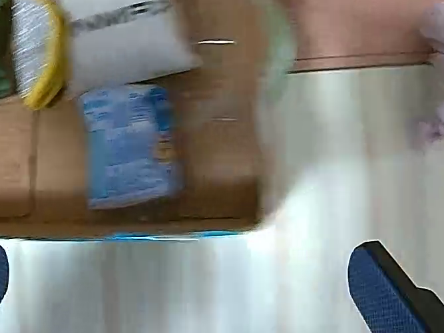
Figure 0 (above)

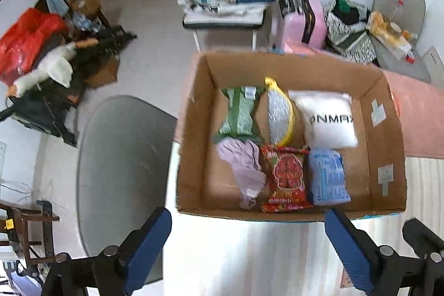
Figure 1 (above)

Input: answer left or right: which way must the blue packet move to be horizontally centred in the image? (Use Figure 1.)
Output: left
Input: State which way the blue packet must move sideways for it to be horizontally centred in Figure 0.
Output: right
